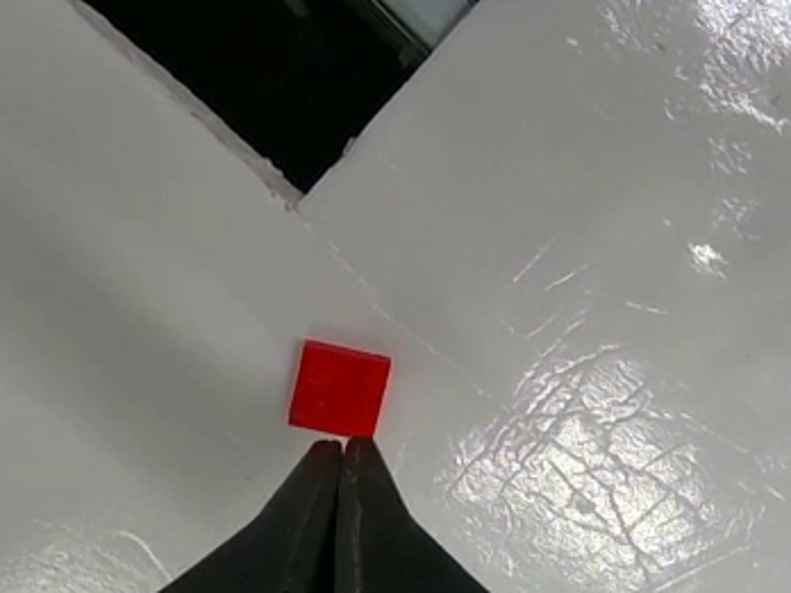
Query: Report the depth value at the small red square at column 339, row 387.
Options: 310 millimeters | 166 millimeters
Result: 166 millimeters
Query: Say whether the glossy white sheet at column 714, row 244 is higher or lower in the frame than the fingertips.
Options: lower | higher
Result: higher
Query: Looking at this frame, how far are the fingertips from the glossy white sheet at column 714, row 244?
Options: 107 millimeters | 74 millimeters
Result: 74 millimeters
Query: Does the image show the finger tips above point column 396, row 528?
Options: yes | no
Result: yes
